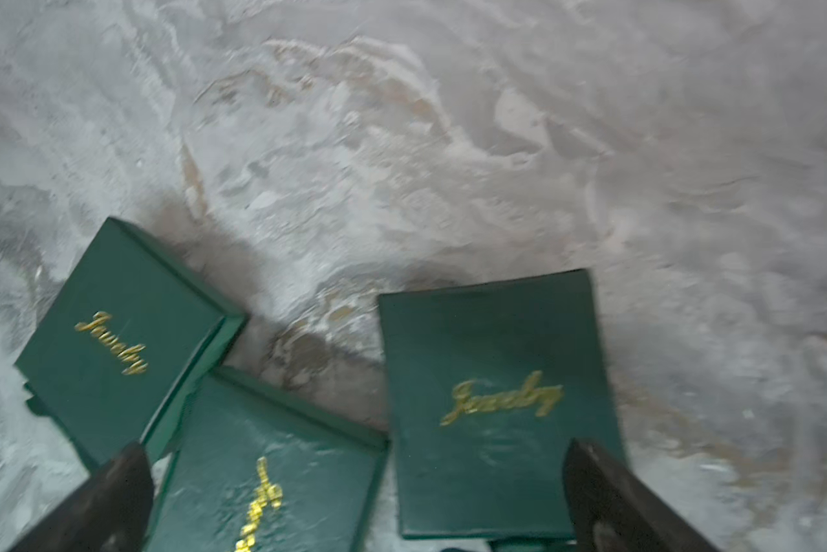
How big is the gap between the gripper tips and the dark green box at 244,423 in m?
The gap is 0.115 m.

What distance along the pointing axis separates the jaws from the smaller green box at 137,329 in m?
Roughly 0.101 m ahead of the tips.

Find the left/right offset of the smaller green box at 137,329 relative to the tips of the gripper. Report lengths in m.
Looks like 0.111 m to the left.

